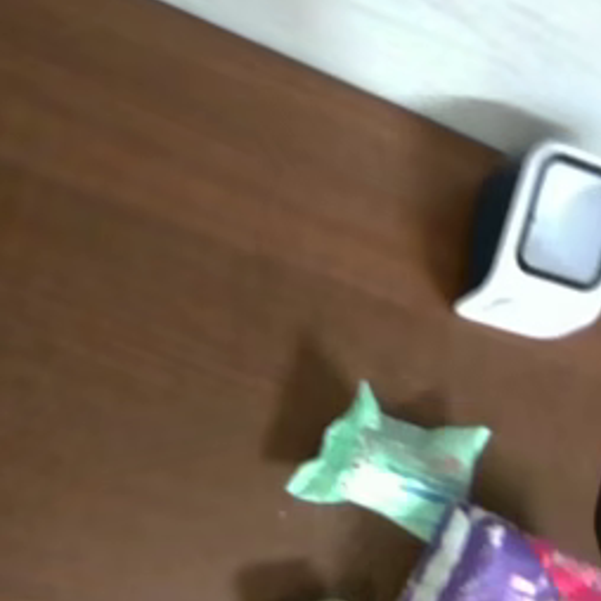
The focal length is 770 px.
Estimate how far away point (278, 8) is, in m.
0.529
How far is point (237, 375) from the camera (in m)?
0.501
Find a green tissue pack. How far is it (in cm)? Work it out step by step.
Pixel: (393, 467)
Opposite edges: (325, 438), (467, 491)
Size in pixels = √((467 − 325)² + (491 − 438)²) = 152 px
Actual size ≈ 10.1 cm
Distance = focal length × actual size / size in pixels = 770 × 10.1 / 152 = 51.2 cm
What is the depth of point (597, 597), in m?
0.460
